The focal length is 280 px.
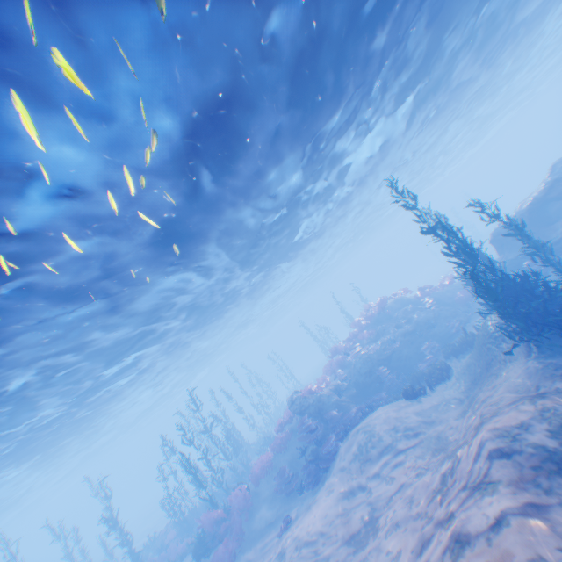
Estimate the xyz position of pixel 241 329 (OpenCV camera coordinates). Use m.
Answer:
(-6.22, 7.76, 44.72)

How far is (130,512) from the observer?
2319 inches

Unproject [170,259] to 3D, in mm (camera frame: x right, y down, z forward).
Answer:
(-5135, -1002, 13094)

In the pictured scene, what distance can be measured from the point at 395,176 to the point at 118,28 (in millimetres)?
28866

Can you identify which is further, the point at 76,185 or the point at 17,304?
the point at 17,304

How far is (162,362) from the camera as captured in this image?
27781mm

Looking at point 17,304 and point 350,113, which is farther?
point 350,113

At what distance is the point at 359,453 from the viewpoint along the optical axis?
11297 millimetres

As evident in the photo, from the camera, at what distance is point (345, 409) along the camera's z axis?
16.3 m

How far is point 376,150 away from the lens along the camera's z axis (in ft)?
63.1

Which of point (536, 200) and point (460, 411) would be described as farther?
point (536, 200)

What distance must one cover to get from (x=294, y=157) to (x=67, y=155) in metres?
9.03

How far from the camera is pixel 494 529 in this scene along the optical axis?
3807 millimetres

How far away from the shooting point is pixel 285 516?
1295 cm

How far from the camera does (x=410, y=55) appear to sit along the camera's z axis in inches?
490

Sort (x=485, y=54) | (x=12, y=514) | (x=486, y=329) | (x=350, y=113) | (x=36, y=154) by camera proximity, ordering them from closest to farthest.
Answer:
1. (x=36, y=154)
2. (x=486, y=329)
3. (x=350, y=113)
4. (x=485, y=54)
5. (x=12, y=514)

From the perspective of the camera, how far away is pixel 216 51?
22.1ft

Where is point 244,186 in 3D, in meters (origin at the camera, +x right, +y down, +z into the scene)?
(-1.58, -4.10, 12.20)

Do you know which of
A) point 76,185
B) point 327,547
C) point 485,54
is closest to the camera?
point 76,185

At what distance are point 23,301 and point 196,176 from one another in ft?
22.9

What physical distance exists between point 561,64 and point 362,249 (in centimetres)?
4121

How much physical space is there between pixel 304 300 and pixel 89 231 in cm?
6821

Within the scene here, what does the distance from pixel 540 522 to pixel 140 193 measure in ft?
36.0
